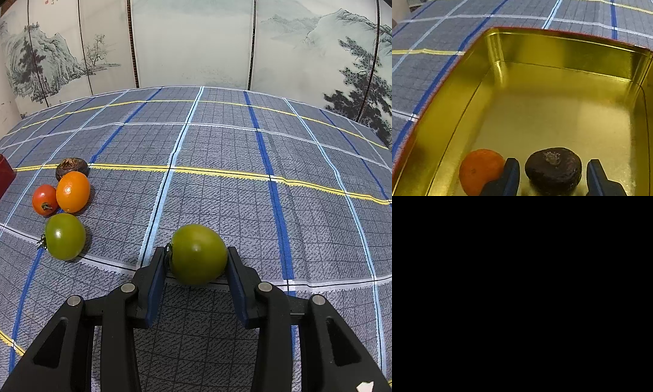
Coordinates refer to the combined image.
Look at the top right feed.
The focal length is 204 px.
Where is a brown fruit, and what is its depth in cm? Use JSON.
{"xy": [553, 171], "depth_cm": 12.6}
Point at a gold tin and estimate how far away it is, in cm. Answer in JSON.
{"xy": [498, 51], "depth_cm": 21.2}
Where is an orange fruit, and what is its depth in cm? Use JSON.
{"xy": [480, 171], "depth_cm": 12.2}
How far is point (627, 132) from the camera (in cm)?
17.7
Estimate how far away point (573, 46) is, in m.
0.20
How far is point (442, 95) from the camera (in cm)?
14.3
